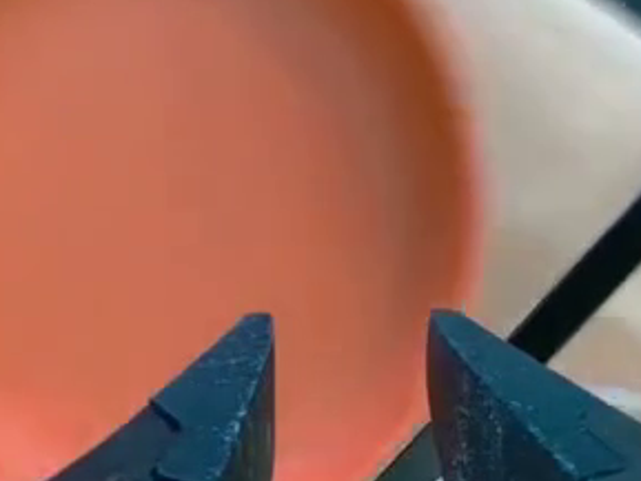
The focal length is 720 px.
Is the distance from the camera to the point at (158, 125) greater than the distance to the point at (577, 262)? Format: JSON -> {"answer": true}
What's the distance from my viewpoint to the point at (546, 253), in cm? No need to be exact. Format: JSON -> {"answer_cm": 20}
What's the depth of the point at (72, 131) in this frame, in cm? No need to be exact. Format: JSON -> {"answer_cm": 23}
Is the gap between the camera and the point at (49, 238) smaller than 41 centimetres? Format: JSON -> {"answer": true}
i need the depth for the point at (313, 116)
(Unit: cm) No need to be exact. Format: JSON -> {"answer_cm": 21}
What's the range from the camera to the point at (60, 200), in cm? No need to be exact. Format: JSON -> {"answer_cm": 23}
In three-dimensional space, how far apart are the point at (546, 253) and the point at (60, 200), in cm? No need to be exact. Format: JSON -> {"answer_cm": 15}
